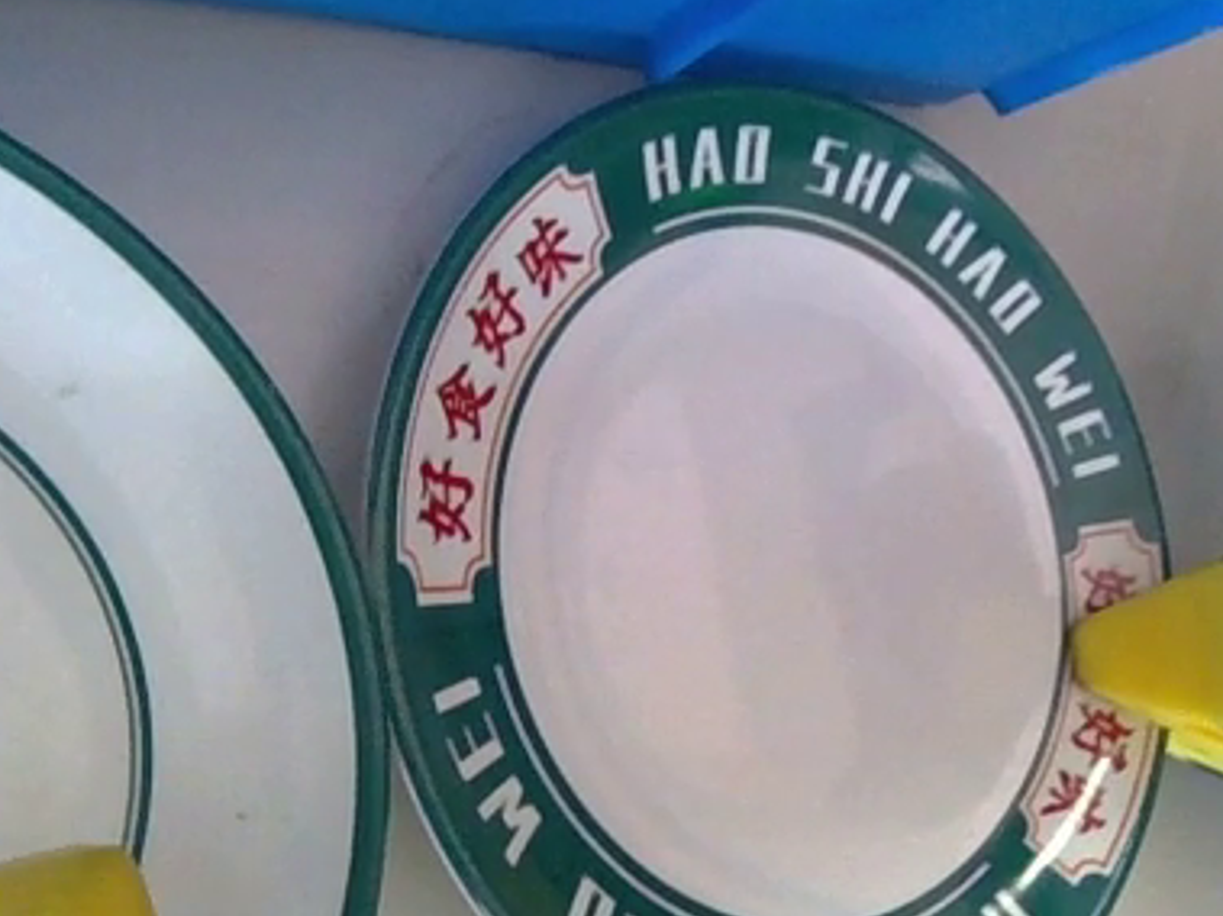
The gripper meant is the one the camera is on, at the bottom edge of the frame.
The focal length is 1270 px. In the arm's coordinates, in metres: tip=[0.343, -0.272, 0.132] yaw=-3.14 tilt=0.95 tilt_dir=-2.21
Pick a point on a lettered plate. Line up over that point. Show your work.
Lettered plate: at (759, 485)
Spot straight below the gripper: (290, 854)
Gap right in the picture ≈ 0.090 m
Gap up in the picture ≈ 0.064 m
Picture right, in the arm's axes = (cos(yaw), sin(yaw)) = (cos(-3.14), sin(-3.14)) = (-1.000, -0.002)
Picture up, in the arm's axes = (-sin(yaw), cos(yaw)) = (0.002, -1.000)
Move = gap right · picture right + gap up · picture up = 0.090 · (-1.000, -0.002) + 0.064 · (0.002, -1.000) = (-0.090, -0.064) m
Goal = tip + move = (0.343, -0.272) + (-0.090, -0.064) = (0.253, -0.336) m
Length of the move = √((-0.090)² + (-0.064)²) = 0.110 m
Lined up already (within 0.02 m)? 0.110 ≥ 0.02, so no
